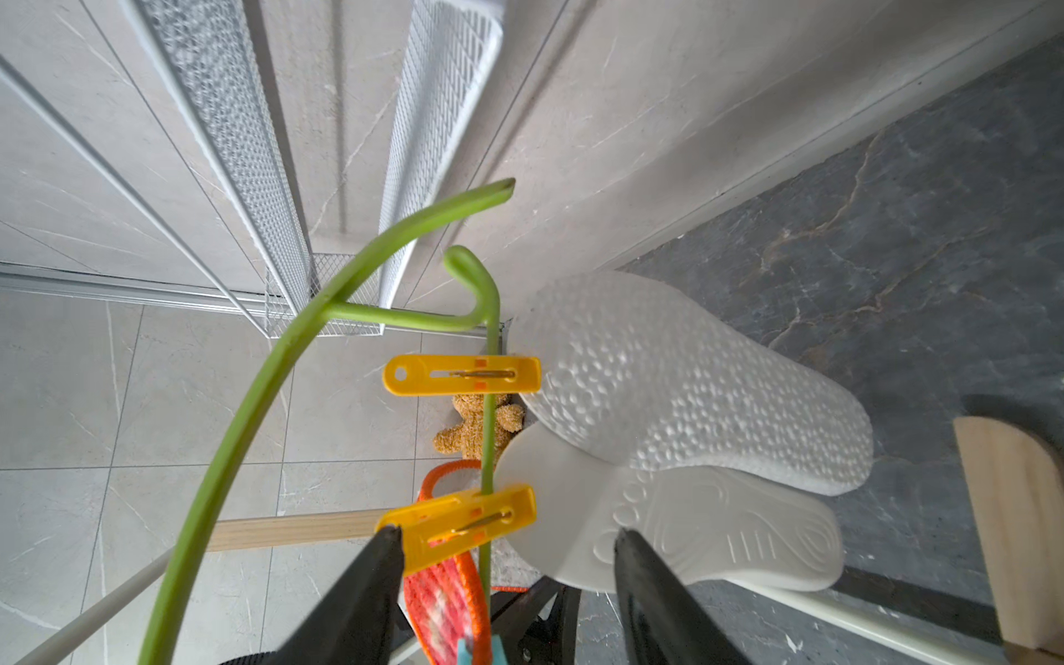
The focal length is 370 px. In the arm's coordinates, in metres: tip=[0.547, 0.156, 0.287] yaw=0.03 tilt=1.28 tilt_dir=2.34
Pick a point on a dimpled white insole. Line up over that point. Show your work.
Dimpled white insole: at (759, 412)
Going straight down, the gripper lands at: (981, 512)
Error right in the picture ~ 0.004 m
Error up in the picture ~ 0.037 m
Picture right, in the arm's axes = (cos(yaw), sin(yaw)) = (cos(0.03), sin(0.03)) = (1.000, 0.030)
Picture up, in the arm's axes = (-sin(yaw), cos(yaw)) = (-0.030, 1.000)
Move = error right * picture right + error up * picture up = 0.004 * (1.000, 0.030) + 0.037 * (-0.030, 1.000) = (0.003, 0.037) m
Goal = tip + move = (0.547, 0.156) + (0.003, 0.037) = (0.550, 0.193) m
Length of the move = sqrt(0.003**2 + 0.037**2) = 0.037 m
Lined up before moving (within 0.02 m)? 0.037 >= 0.02, so no
